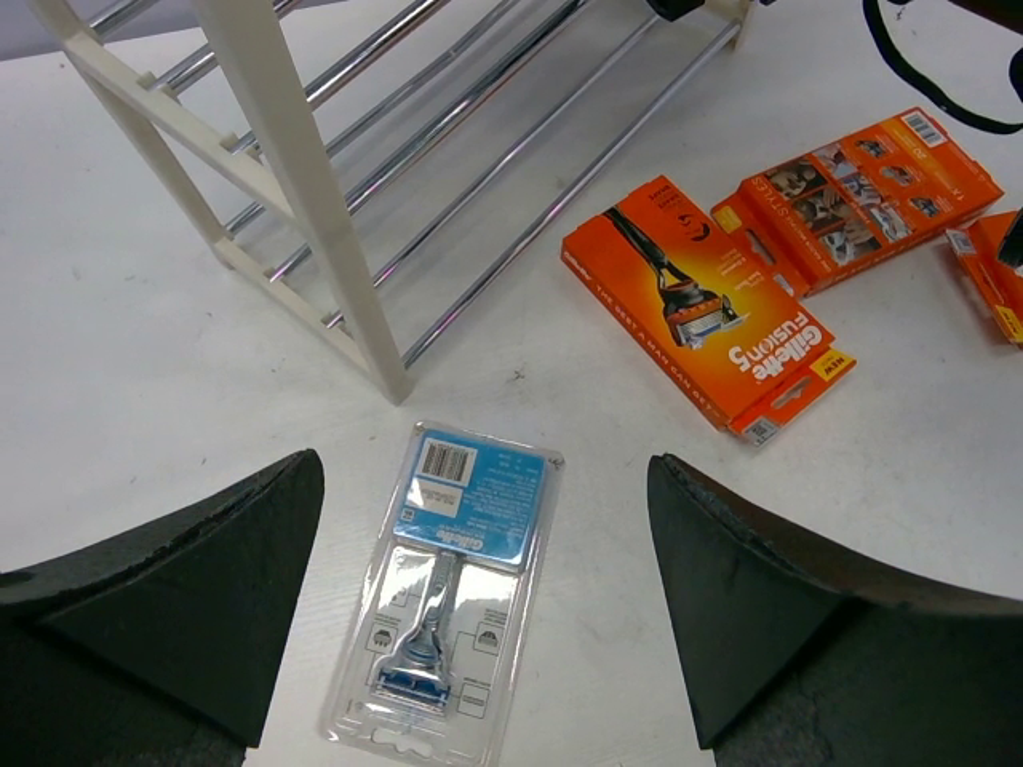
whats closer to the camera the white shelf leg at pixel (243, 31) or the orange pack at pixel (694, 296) the white shelf leg
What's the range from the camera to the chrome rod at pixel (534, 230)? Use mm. 478 mm
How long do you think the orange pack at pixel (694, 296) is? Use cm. 19.2 cm
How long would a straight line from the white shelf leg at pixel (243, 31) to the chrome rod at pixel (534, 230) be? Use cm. 32.4 cm
